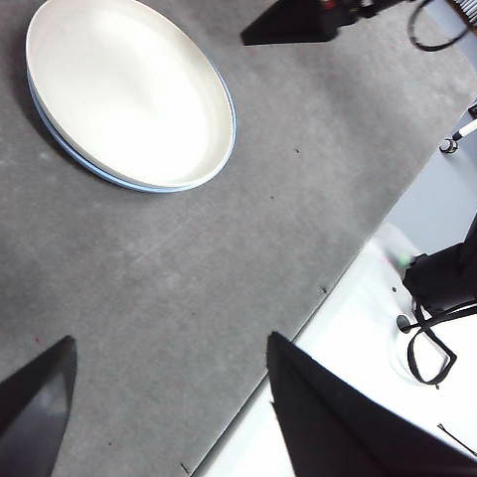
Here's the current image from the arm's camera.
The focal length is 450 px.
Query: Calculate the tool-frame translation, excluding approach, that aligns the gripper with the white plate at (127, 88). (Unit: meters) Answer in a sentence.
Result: The gripper should go 0.045 metres to the left and 0.054 metres up.
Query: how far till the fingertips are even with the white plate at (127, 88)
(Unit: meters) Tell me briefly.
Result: Close to 0.352 metres.
